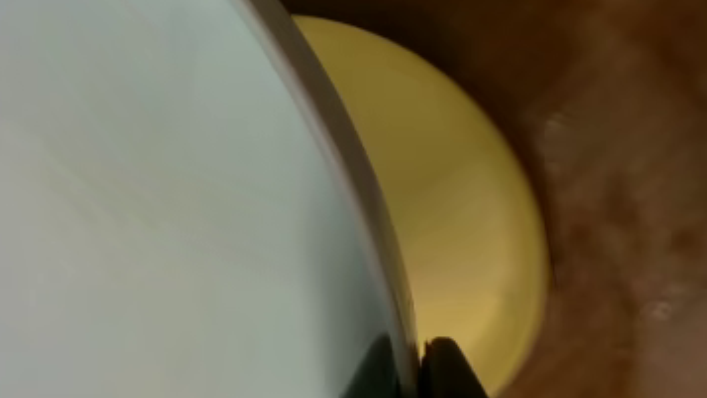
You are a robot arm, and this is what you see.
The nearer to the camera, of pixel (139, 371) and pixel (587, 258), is pixel (139, 371).
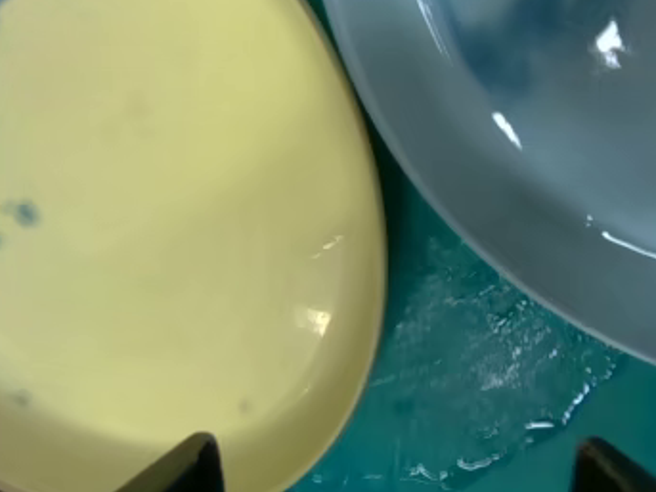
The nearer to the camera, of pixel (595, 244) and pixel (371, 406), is pixel (595, 244).
